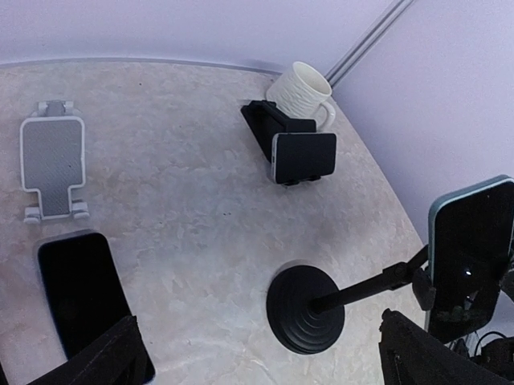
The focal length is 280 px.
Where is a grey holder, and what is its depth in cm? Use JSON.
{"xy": [52, 132], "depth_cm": 20.9}
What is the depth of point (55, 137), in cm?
21.2
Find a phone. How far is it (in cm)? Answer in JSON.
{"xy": [471, 218], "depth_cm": 14.0}
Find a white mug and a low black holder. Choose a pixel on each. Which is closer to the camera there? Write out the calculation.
White mug: pixel (300, 91), depth ~ 45.9 cm
Low black holder: pixel (306, 302), depth ~ 31.6 cm
Depths: 31.6 < 45.9
Answer: low black holder
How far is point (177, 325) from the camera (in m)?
0.244
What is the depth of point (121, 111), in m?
0.334
